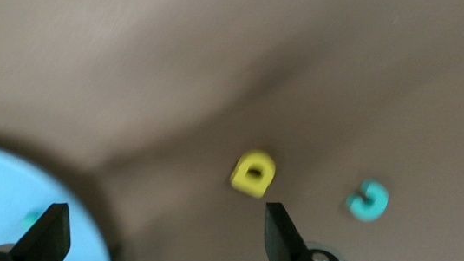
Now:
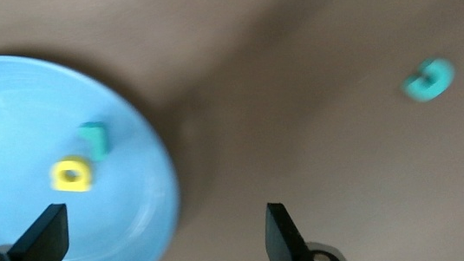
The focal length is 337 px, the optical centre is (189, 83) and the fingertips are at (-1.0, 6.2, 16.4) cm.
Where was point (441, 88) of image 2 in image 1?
[379, 211]
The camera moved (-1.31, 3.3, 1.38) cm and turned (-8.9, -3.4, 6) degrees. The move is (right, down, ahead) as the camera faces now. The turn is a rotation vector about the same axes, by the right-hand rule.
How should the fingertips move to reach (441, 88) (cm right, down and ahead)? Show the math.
Same point in image 1: (379, 211)
Lens distortion: small
With the camera's turn undone = (379, 211) rotated by (8.9, 3.4, -6) degrees = (407, 136)
Disparity in y = 136 − 88 = 48 px
Pixels from centre = 136 − 83 = 53 px
Depth = (focal length × move down − pixels from centre × move ahead) / disparity = (337 × 3.3 − 53 × 1.38) / 48 = (1112.1 − 73.14) / 48 = 1038.96 / 48 = 21.6 cm
Right of the camera ≈ 16.3 cm
Down from the camera ≈ 0.4 cm
From the fingertips = (right, down, depth) − fingertips = (16.3, 0.4, 21.6) − (-1.0, 6.2, 16.4) = (17.3, -5.8, 5.2) cm
Between the fingers? no
